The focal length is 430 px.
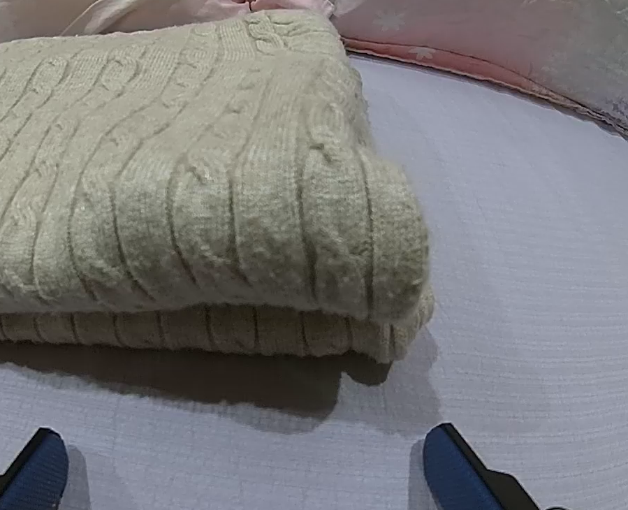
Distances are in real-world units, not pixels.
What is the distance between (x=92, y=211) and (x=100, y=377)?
0.180 ft

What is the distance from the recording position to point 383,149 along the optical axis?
0.22 metres

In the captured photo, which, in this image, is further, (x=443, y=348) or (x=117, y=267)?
(x=443, y=348)

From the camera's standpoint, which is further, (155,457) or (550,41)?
(550,41)

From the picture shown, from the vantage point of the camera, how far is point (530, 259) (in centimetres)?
17.6

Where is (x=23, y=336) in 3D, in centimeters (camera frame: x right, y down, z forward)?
(-9.0, 2.3, 11.1)

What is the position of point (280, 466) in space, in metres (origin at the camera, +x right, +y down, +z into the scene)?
(-0.008, 0.057, 0.106)

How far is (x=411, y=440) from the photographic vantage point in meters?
0.12

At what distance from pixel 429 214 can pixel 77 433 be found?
16.0 centimetres

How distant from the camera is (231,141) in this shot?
0.10 metres

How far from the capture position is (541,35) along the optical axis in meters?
0.28

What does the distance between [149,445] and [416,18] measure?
1.057 ft

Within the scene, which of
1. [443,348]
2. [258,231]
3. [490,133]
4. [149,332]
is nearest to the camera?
[258,231]

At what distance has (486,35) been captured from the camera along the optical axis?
28.8 centimetres

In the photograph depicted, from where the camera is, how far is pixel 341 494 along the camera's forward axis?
10.3 cm

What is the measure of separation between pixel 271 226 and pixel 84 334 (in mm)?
69

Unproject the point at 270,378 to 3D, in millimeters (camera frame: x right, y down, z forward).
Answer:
(-13, 36, 124)

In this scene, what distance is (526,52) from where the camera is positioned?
0.960 feet

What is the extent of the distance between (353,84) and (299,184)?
6.9cm

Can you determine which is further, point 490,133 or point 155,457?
point 490,133

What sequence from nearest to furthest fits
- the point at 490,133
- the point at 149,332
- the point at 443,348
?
the point at 149,332, the point at 443,348, the point at 490,133

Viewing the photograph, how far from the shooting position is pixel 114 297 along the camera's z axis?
0.10m

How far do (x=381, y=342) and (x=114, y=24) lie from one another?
299 mm
